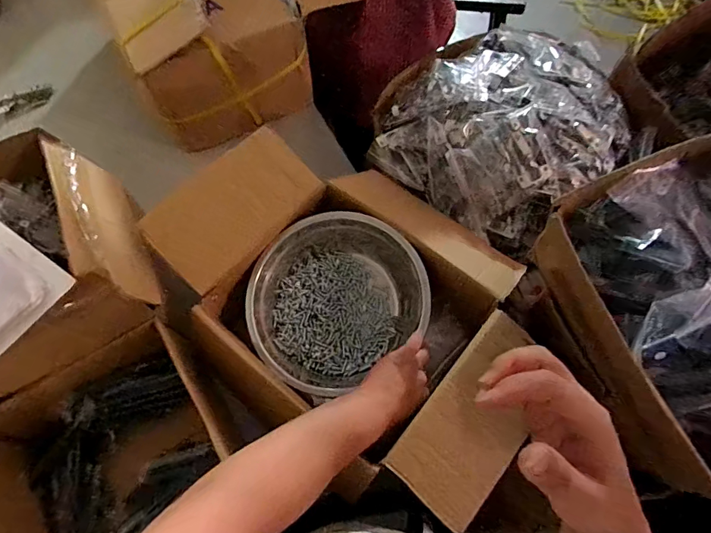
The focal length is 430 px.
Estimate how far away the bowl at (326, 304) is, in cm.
61.3
